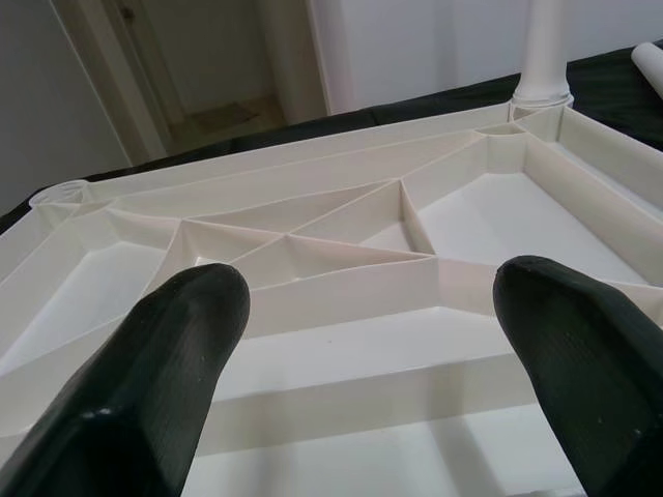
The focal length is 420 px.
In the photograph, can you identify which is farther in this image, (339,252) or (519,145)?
(519,145)

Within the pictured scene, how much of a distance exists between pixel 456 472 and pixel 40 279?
30.6 cm

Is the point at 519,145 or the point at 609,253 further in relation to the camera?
the point at 519,145

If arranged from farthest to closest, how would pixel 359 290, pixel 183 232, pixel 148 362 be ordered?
pixel 183 232 > pixel 359 290 > pixel 148 362

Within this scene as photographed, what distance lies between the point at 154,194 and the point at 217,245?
10.2cm

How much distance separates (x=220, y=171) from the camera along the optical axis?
37.0cm

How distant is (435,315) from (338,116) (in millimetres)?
377

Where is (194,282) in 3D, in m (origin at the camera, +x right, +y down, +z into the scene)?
(-0.028, 0.007, 0.083)

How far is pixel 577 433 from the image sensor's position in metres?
0.072

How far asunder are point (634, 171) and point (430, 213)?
0.132m

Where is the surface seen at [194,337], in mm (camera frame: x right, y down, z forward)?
(-25, 16, 74)

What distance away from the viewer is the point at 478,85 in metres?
0.556

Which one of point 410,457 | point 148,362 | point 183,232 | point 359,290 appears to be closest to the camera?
point 148,362

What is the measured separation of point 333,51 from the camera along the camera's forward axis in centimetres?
64.2

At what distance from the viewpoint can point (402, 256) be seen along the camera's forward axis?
21.9cm

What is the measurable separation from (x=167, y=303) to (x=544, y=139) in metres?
0.356

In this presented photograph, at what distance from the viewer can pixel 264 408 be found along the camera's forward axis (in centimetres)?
16.3

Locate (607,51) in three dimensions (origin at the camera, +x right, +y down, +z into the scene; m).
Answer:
(0.384, -0.277, 0.596)

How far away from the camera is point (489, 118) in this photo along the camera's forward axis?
1.183 ft

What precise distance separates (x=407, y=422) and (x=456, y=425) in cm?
1.8

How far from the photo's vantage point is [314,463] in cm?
15.4

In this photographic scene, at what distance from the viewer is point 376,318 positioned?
0.712 feet

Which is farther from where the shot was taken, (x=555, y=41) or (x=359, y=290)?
(x=555, y=41)
